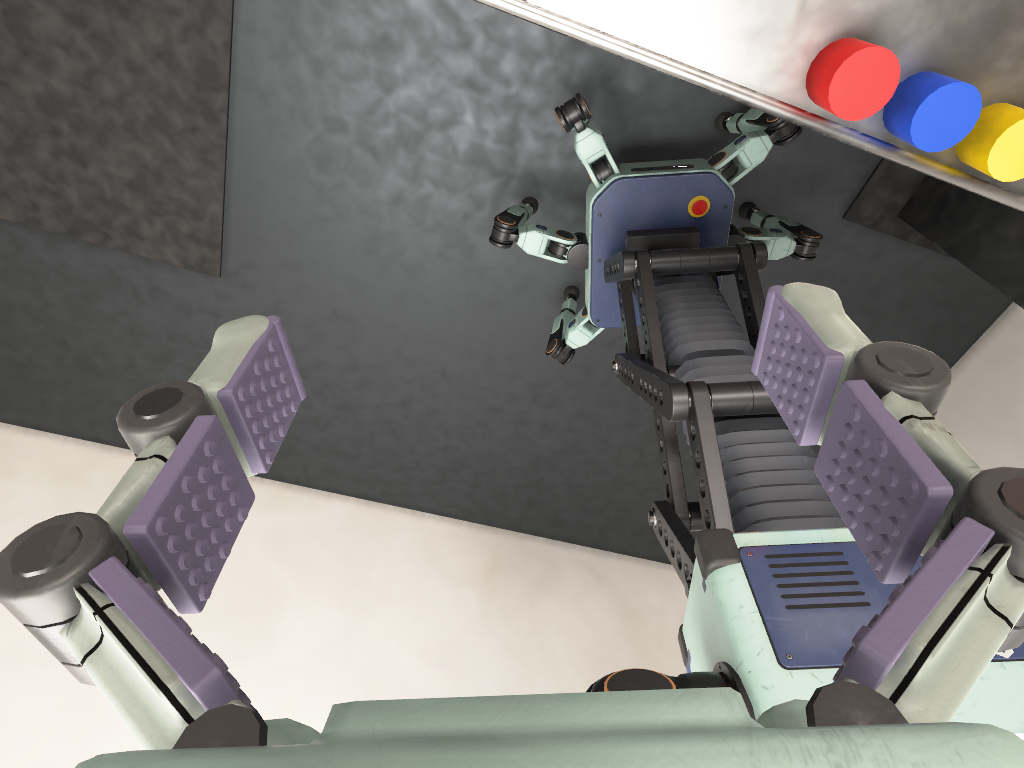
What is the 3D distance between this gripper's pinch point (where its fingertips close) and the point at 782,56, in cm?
66.3

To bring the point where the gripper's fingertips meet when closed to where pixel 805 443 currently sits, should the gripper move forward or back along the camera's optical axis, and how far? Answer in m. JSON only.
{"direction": "back", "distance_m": 0.019}

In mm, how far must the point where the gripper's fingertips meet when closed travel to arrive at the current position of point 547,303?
1669

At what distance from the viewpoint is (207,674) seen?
0.069 meters

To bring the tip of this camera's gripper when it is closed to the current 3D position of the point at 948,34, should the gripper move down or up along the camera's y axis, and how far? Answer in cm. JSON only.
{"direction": "up", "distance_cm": 35.1}

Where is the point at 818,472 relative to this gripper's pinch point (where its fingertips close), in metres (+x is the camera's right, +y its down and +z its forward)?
(0.055, 0.027, -0.025)

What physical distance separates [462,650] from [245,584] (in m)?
0.712

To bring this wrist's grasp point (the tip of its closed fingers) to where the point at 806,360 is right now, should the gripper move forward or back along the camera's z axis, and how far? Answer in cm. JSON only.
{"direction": "back", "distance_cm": 2.4}

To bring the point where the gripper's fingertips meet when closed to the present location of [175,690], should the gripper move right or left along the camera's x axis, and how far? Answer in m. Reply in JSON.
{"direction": "left", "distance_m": 0.041}

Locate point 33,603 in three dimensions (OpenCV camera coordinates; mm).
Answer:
(-62, 29, 79)

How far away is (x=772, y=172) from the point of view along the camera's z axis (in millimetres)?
1563

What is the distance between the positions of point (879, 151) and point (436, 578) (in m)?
1.849

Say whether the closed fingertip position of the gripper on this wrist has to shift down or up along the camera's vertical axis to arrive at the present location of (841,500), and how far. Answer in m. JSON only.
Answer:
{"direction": "down", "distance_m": 0.030}

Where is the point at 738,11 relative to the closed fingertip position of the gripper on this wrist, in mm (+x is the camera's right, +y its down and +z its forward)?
(227, -367, 474)

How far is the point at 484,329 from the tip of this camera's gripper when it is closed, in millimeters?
1712

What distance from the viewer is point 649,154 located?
1535mm

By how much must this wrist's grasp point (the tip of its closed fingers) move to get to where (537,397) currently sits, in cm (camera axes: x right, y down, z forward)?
(8.2, 5.5, 186.1)

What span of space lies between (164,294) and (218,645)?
1021 millimetres

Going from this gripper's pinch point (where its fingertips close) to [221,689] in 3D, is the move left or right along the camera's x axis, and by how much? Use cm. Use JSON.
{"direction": "left", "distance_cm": 3.6}

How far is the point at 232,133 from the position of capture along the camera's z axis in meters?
1.499
